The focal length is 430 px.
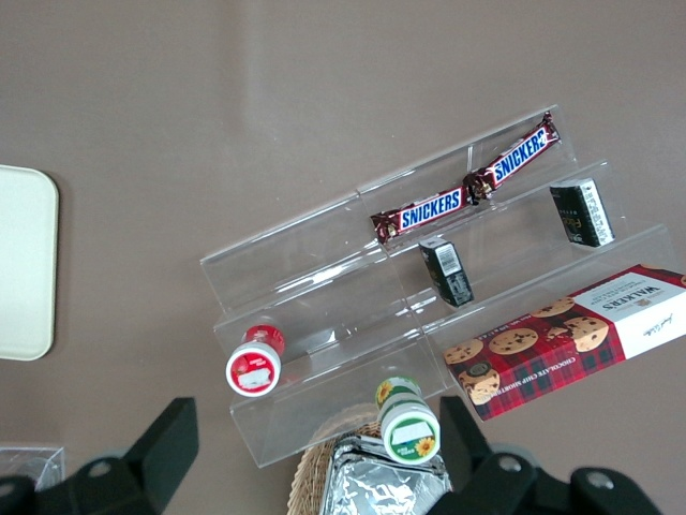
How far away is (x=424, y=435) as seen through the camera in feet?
1.120

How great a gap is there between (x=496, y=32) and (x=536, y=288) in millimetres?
339

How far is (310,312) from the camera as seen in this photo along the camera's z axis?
0.593 metres

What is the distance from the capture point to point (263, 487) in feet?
2.043

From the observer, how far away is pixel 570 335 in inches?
14.73

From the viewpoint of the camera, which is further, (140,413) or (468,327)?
(140,413)

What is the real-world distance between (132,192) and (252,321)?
229 mm

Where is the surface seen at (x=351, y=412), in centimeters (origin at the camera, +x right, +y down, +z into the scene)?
(0.2, 19.6, 52.7)

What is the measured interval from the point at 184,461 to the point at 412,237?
18.07 inches

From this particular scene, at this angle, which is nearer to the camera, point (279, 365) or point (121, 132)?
point (279, 365)

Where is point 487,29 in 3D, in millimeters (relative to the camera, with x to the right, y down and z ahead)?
(179, -293, 557)

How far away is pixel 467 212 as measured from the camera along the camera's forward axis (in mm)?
561

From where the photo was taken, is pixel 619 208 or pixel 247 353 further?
pixel 619 208

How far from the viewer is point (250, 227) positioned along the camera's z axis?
57.0 cm

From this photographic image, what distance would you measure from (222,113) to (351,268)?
0.264 meters

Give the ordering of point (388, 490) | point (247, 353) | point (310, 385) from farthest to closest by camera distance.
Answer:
point (388, 490)
point (310, 385)
point (247, 353)

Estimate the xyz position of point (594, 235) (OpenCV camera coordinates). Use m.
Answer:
(0.264, -0.020, 0.462)

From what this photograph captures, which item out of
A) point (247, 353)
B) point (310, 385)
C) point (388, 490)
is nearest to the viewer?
point (247, 353)

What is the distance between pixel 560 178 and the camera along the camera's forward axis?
55.7 cm

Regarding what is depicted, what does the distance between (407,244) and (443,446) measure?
42.7 cm

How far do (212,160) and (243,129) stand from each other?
0.058 meters

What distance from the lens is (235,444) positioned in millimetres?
614

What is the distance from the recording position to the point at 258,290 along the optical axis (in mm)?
581
